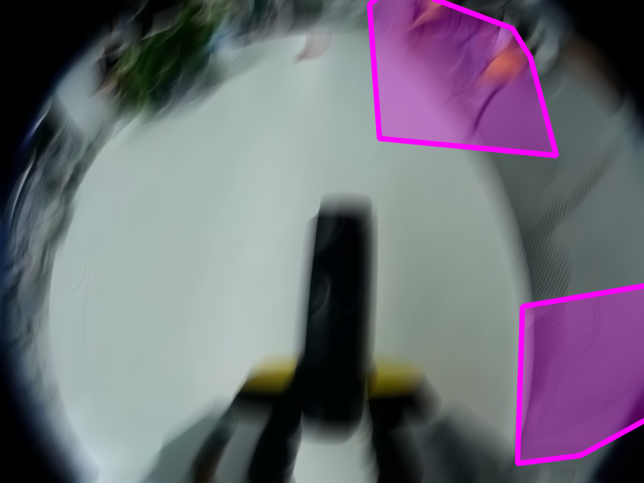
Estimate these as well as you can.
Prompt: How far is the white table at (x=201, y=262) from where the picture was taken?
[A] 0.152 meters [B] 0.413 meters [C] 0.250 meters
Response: A

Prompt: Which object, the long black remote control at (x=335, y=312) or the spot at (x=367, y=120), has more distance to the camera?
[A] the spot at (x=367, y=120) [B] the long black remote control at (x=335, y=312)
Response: A

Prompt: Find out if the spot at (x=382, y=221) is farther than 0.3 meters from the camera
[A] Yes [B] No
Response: B

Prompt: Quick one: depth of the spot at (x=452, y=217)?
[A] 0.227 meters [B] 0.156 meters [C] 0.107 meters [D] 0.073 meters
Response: B

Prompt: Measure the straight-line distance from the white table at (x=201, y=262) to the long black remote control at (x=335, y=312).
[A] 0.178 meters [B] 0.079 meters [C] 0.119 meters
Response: C

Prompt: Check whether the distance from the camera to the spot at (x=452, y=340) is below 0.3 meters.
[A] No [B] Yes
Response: B

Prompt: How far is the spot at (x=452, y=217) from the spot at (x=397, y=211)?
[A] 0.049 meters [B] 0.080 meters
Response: A

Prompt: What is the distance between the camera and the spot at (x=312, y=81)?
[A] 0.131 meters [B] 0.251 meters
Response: B

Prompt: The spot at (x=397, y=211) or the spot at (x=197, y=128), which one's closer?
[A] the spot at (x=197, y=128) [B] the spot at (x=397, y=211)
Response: B

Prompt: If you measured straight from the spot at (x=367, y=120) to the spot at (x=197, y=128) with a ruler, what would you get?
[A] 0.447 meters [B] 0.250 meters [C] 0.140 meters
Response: B

